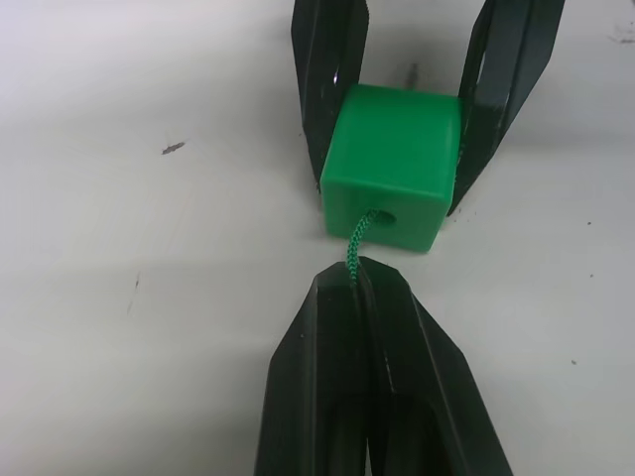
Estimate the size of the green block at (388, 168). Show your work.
Actual size ≈ 3.8 cm
Opposite edges: (378, 242), (400, 91)
Apparent size = √((400 − 378)² + (242 − 91)²) = 153 px
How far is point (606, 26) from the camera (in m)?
0.135
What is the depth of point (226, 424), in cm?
8.4
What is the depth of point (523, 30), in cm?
8.4
